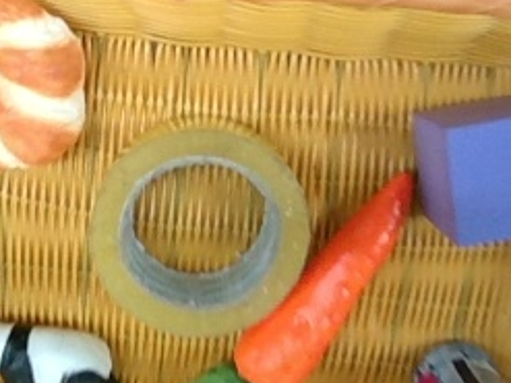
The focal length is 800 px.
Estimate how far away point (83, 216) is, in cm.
45.3
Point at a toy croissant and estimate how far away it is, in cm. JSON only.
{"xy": [13, 114], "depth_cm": 39.2}
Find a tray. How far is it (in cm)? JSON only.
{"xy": [325, 65], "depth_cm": 44.2}
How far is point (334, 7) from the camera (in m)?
0.379
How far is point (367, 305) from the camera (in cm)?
46.3
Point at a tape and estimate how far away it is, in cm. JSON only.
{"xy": [189, 303], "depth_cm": 41.9}
